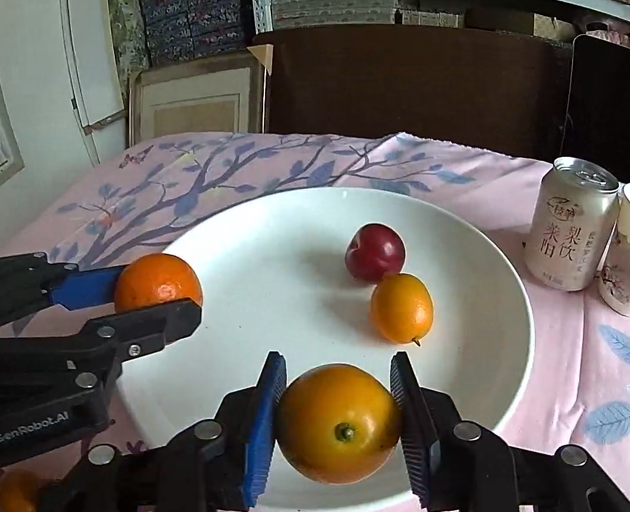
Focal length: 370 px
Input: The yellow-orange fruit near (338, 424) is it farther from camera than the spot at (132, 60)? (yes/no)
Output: no
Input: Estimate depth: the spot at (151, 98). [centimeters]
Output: 119.8 centimeters
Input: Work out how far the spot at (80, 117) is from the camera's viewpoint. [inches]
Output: 44.0 inches
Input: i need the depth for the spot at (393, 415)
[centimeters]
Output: 9.1 centimeters
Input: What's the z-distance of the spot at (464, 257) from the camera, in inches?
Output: 9.5 inches
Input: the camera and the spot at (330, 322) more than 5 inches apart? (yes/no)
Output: yes
